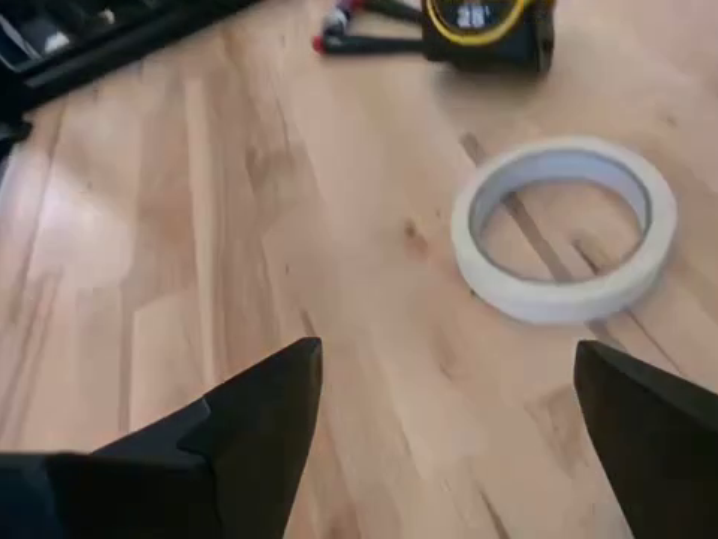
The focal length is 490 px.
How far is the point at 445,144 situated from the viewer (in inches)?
11.61

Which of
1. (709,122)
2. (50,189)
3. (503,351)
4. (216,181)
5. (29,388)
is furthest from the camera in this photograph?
(50,189)

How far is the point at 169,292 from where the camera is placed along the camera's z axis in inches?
11.96

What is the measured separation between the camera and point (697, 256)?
0.198 meters

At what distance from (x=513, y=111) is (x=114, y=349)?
0.276 m

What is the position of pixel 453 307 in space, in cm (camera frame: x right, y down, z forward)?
(4.6, 1.8, 22.8)

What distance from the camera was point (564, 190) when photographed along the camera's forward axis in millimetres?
244

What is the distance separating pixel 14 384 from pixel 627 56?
420 millimetres

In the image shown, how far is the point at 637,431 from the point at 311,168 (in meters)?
0.277

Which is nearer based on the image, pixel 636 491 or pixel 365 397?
pixel 636 491

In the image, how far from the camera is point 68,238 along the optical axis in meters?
0.377

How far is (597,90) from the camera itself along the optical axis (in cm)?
27.6

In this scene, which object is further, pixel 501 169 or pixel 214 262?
pixel 214 262

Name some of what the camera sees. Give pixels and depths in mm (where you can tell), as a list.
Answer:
- yellow-and-black tape measure [486, 30]: 281 mm
- white tape ring [569, 226]

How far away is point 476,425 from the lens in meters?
0.193

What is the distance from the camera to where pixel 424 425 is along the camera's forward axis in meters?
0.201

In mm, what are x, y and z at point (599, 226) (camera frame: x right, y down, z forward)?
(117, -21, 224)
